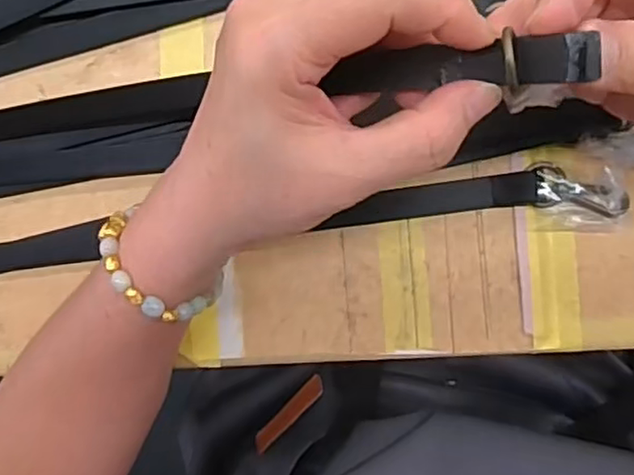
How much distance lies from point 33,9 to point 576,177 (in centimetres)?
29.2

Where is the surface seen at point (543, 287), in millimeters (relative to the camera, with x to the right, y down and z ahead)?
(114, 23, 324)

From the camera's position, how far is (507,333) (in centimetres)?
32.9

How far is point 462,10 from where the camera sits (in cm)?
19.0

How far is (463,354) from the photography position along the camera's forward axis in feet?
1.090

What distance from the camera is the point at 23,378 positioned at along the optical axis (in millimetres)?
297

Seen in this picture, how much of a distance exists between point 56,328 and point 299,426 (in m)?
0.213

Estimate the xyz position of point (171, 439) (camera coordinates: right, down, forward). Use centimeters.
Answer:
(-12.9, 17.6, 58.0)

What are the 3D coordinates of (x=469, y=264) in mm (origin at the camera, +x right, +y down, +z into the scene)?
(77, 12, 327)

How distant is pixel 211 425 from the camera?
51.2cm

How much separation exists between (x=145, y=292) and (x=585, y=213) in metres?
0.211

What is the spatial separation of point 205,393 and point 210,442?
0.037 metres

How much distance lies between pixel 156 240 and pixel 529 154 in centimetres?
18.8

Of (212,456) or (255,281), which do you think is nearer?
(255,281)

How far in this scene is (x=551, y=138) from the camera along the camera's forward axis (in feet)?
1.022

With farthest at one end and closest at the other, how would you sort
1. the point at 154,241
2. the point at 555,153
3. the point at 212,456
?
the point at 212,456
the point at 555,153
the point at 154,241

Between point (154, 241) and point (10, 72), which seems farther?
point (10, 72)

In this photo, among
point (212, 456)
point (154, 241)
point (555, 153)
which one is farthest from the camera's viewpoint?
point (212, 456)

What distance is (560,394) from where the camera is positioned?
47.1cm

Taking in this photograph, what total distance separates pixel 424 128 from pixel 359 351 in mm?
165

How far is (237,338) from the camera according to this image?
342mm

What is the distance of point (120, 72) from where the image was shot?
0.330 metres
